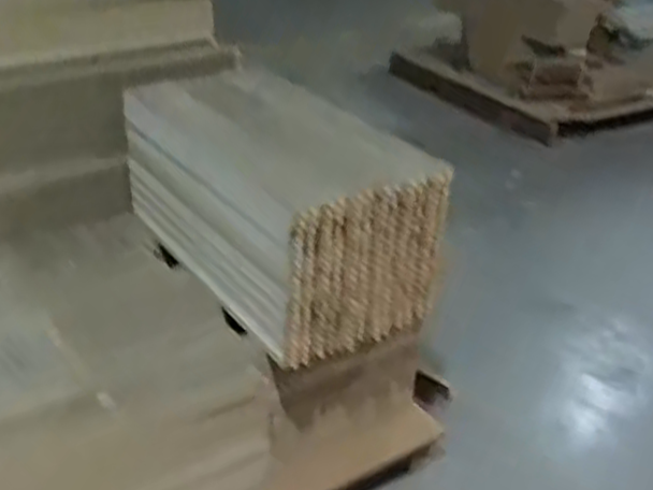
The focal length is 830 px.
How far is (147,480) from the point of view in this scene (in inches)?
55.76

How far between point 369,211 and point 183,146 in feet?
1.497

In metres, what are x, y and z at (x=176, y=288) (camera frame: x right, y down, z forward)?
(-0.316, 0.092, 1.742)

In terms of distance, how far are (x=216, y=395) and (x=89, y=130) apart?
27.22 inches

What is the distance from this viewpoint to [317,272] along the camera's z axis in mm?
1341

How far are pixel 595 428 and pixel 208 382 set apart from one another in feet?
3.886

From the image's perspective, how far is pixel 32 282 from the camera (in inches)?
62.51

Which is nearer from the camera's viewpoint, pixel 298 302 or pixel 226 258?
pixel 298 302

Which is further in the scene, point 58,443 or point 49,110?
point 49,110

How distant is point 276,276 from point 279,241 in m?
0.071

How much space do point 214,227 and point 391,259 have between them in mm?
342

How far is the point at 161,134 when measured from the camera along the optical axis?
164.9cm

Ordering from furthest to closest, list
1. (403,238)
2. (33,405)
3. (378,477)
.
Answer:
(378,477) → (403,238) → (33,405)

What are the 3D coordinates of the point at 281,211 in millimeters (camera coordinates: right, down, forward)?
(-68, -52, 1273)

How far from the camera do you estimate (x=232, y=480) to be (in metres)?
1.491

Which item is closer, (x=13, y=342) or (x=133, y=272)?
(x=13, y=342)

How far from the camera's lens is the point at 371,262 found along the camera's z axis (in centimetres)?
141.4

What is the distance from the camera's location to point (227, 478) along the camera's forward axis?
1486 mm

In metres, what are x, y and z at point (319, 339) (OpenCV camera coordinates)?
(-0.012, 0.161, 1.423)

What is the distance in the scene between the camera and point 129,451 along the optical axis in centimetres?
139.1

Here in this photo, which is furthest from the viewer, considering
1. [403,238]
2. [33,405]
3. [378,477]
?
[378,477]

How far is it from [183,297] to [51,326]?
296 mm

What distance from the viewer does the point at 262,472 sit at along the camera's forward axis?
4.957 feet
